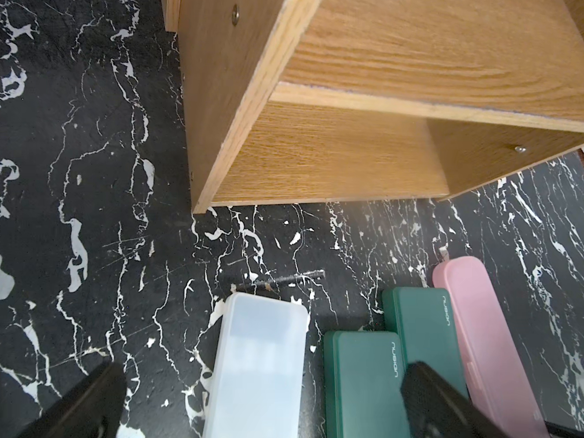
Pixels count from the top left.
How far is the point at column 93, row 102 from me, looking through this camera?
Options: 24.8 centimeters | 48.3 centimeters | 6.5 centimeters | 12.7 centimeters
24.8 centimeters

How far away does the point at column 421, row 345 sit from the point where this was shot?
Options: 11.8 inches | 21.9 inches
11.8 inches

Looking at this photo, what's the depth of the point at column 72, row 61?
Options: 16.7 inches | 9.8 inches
9.8 inches

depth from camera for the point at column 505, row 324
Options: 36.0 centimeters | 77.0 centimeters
36.0 centimeters

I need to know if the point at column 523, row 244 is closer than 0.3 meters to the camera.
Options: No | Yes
No

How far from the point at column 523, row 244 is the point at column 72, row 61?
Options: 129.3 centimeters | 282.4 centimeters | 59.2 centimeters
59.2 centimeters

